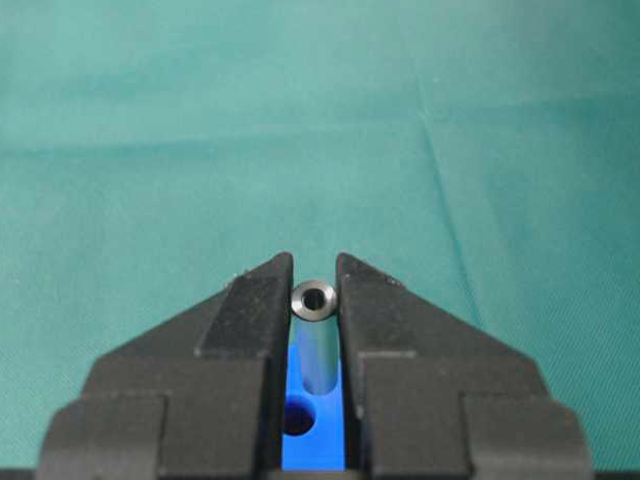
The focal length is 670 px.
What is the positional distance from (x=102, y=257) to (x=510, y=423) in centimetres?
24.5

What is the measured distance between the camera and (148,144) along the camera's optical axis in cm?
32.9

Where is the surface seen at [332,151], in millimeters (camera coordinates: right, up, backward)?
(6, 43, -329)

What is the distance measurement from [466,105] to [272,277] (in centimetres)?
24.7

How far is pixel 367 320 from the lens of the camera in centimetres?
11.2

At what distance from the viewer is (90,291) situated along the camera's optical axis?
285 mm

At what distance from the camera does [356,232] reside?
304mm

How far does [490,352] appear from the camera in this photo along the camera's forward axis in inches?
3.85

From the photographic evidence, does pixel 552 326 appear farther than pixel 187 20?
No

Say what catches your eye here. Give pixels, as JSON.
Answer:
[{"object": "shaft", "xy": [315, 299]}]

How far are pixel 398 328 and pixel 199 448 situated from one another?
0.040 m

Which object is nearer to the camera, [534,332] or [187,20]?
[534,332]

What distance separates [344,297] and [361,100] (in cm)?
23.5

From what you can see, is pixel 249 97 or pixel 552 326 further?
pixel 249 97

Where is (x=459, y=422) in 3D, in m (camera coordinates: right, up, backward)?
(0.017, -0.022, -0.081)

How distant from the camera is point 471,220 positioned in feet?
1.012

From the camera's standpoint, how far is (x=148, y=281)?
0.945ft

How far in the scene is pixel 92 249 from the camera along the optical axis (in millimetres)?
296
